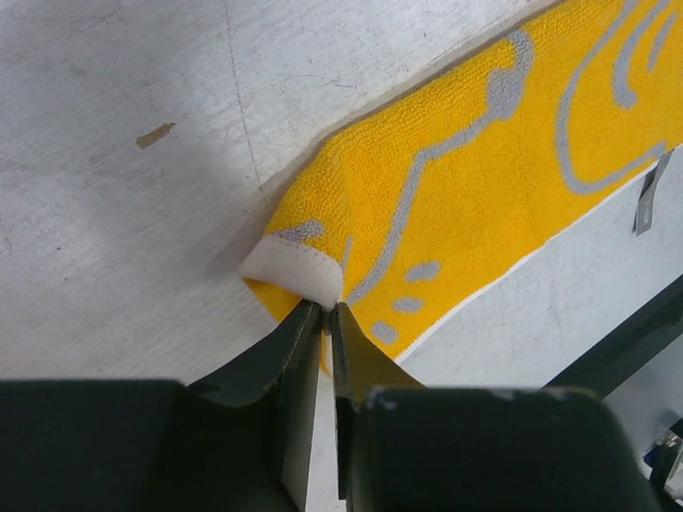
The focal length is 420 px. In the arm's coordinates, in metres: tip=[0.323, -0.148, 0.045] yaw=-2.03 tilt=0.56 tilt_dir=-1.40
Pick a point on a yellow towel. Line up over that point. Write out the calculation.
Yellow towel: pixel (418, 205)
Going straight down, the gripper lands at: (296, 268)
Offset right in the image ≈ 0.057 m
Offset up in the image ≈ 0.018 m
Image right, in the arm's axes = (cos(yaw), sin(yaw)) = (cos(-2.03), sin(-2.03)) = (-0.443, -0.896)
Image up, in the arm's axes = (-sin(yaw), cos(yaw)) = (0.896, -0.443)
Move = offset right × image right + offset up × image up = 0.057 × (-0.443, -0.896) + 0.018 × (0.896, -0.443) = (-0.009, -0.059) m
New position = tip + move = (0.323, -0.148) + (-0.009, -0.059) = (0.314, -0.207) m
Length of the move = √((-0.009)² + (-0.059)²) = 0.060 m
Lined up before moving (within 0.02 m)? 0.060 ≥ 0.02, so no
